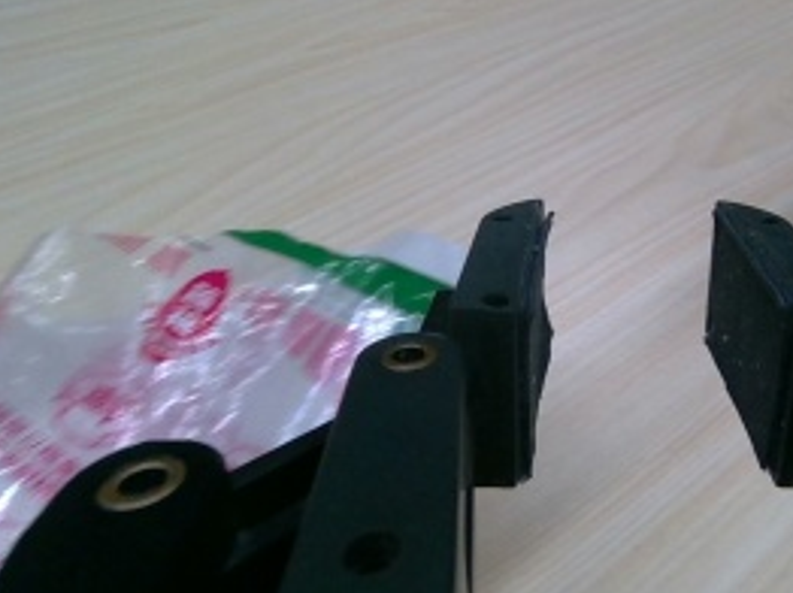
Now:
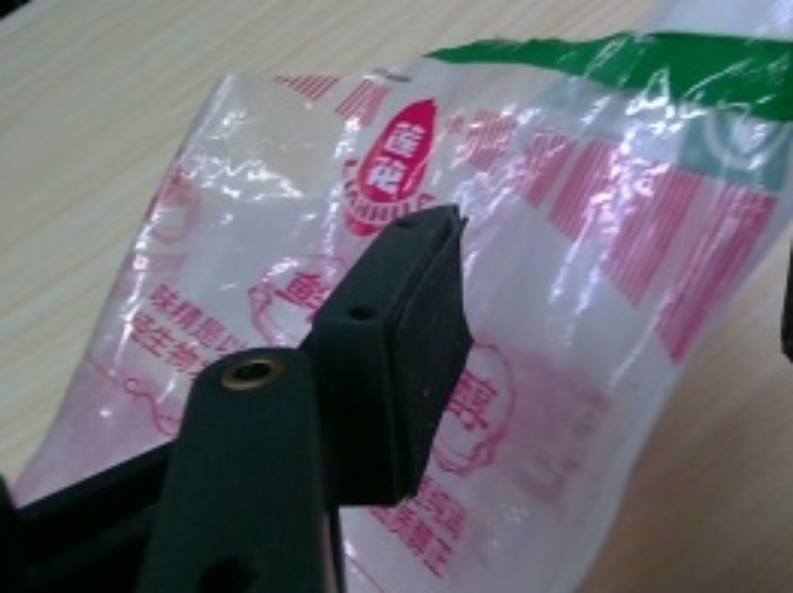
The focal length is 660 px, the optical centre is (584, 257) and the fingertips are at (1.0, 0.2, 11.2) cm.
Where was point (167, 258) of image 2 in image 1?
out of view
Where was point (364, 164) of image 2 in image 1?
[164, 309]
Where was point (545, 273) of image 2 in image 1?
[294, 404]
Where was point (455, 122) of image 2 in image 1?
[243, 291]
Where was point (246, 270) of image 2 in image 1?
[51, 381]
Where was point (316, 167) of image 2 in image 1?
[122, 306]
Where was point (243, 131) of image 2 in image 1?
[62, 270]
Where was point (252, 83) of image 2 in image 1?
[78, 236]
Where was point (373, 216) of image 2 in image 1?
[166, 350]
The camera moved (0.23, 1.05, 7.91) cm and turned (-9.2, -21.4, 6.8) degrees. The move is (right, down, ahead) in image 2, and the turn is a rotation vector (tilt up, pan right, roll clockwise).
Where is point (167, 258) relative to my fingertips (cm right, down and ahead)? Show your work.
Match in image 1: out of view, so can't triangulate
Depth ≈ 11.8 cm
Right of the camera = (x - centre x) × depth / focal length = (167 - 584) × 11.8 / 660 = -7.5 cm
Down from the camera = (y - centre y) × depth / focal length = (258 - 257) × 11.8 / 660 = 0.0 cm
From the fingertips = (right, down, depth) - fingertips = (-7.5, 0.0, 11.8) - (1.0, 0.2, 11.2) = (-8.5, -0.2, 0.6) cm
Is that point where the fingertips would close? no
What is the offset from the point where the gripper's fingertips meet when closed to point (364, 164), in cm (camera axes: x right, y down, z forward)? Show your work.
Match in image 1: (164, 309)
Lens distortion: small
Without the rotation = (164, 309) rotated by (9.2, 21.4, -6.8) degrees = (457, 231)
Disparity in x = 457 - 364 = 93 px
Pixels from centre = 457 - 584 = -127 px
Depth = (focal length × move right - pixels from centre × move ahead) / disparity = (660 × 0.23 - (-127) × 7.91) / 93 = (151.8 - (-1004.57)) / 93 = 1156.37 / 93 = 12.4 cm
Right of the camera = (x - centre x) × depth / focal length = (364 - 584) × 12.4 / 660 = -4.1 cm
Down from the camera = (y - centre y) × depth / focal length = (164 - 257) × 12.4 / 660 = -1.7 cm
From the fingertips = (right, down, depth) - fingertips = (-4.1, -1.7, 12.4) - (1.0, 0.2, 11.2) = (-5.1, -1.9, 1.2) cm
Is that point where the fingertips would close? no
